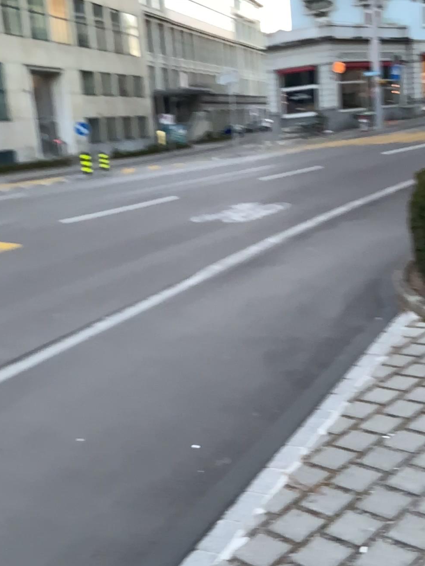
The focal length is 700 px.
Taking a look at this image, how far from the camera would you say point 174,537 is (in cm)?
267

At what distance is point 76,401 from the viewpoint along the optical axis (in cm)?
418

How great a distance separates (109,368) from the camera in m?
4.67

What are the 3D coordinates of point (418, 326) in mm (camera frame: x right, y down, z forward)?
(1360, 286, 4610)

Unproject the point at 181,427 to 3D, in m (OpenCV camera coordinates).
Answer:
(-0.16, 0.74, 3.62)

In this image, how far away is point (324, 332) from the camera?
4.75m

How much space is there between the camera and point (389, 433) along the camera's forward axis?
128 inches

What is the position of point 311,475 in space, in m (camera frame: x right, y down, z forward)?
(0.42, 0.82, 2.98)

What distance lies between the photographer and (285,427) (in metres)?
3.48

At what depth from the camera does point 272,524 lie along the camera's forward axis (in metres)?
2.67

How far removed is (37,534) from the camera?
2803 millimetres

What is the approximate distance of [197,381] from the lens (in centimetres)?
421
